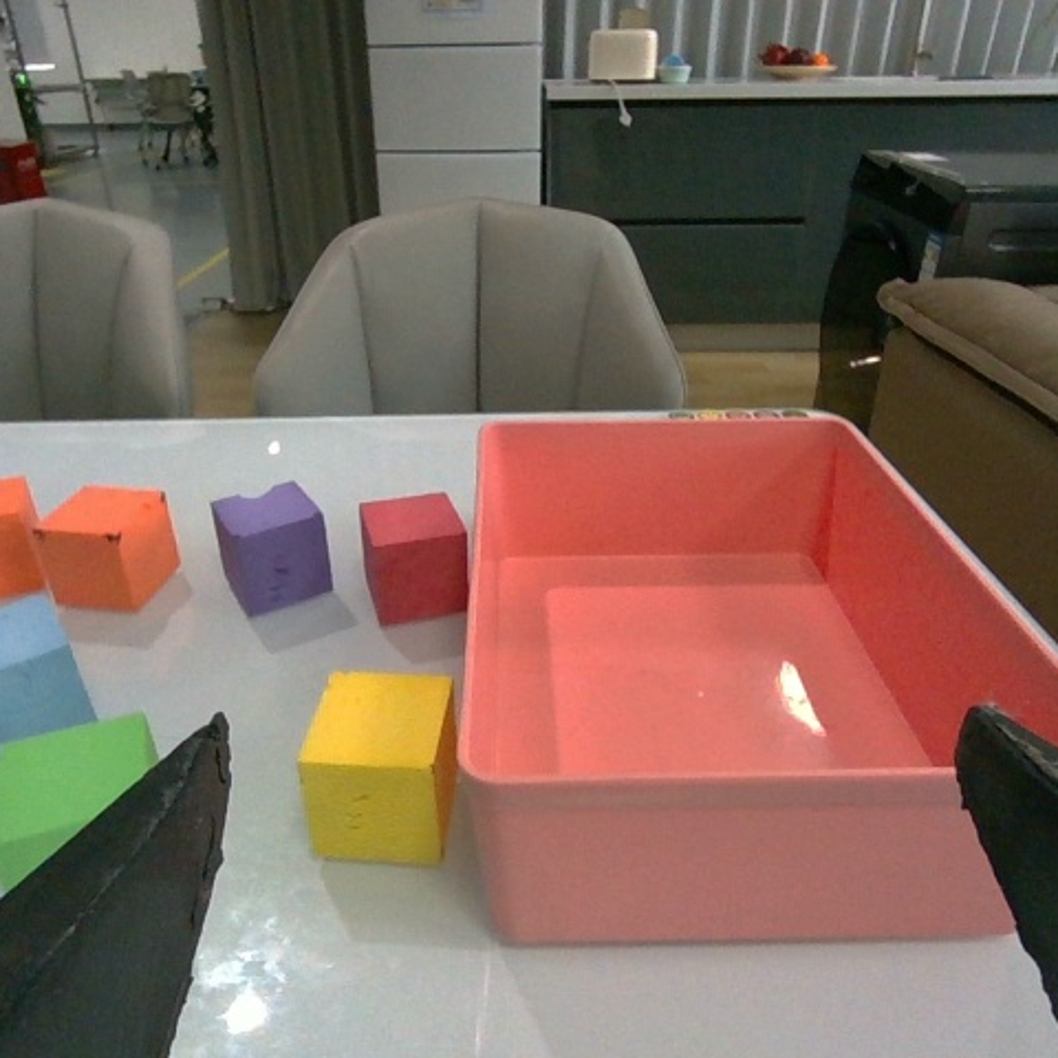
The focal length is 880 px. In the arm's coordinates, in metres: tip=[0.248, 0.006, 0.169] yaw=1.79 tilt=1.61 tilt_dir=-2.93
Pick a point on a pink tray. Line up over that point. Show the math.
Pink tray: at (704, 847)
Spot straight below the gripper: below the image
Offset right in the image: about 0.067 m
Offset up in the image: about 0.157 m
Image right, in the arm's axes = (cos(yaw), sin(yaw)) = (cos(1.79), sin(1.79)) = (-0.217, 0.976)
Image up, in the arm's axes = (-sin(yaw), cos(yaw)) = (-0.976, -0.217)
Move = offset right * image right + offset up * image up = 0.067 * (-0.217, 0.976) + 0.157 * (-0.976, -0.217) = (-0.168, 0.031) m
Target = tip + move = (0.248, 0.006) + (-0.168, 0.031) = (0.080, 0.037) m
Length of the move = sqrt((-0.168)^2 + 0.031^2) = 0.171 m
Lined up to begin with (within 0.02 m)? 0.171 >= 0.02, so no
